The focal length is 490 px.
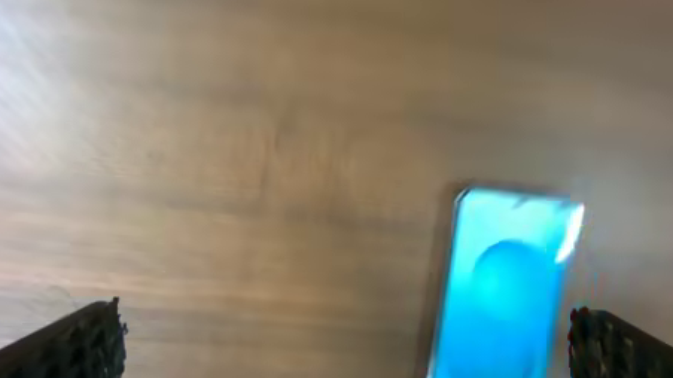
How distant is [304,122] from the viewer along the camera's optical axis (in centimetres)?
24.2

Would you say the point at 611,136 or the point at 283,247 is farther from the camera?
the point at 611,136

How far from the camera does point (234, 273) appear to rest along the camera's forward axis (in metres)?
0.247

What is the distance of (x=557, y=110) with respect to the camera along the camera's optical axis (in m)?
0.264

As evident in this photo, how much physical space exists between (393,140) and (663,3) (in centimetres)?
18.2

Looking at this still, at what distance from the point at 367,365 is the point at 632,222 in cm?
17.8

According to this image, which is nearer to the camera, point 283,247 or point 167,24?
point 167,24

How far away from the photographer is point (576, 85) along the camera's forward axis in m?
0.264

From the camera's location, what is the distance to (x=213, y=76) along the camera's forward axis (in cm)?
23.2

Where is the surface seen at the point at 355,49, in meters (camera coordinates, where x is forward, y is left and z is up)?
(0.241, -0.010, 0.071)

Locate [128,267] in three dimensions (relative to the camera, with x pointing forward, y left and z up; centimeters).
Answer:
(23.8, 10.0, -3.7)

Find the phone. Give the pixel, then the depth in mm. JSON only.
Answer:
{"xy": [502, 311], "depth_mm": 265}

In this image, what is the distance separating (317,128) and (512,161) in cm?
11.0

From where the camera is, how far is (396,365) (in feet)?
0.879

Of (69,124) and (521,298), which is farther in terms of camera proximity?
(521,298)

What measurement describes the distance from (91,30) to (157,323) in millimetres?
143

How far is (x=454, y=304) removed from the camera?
262 millimetres

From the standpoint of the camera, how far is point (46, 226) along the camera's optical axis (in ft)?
0.753
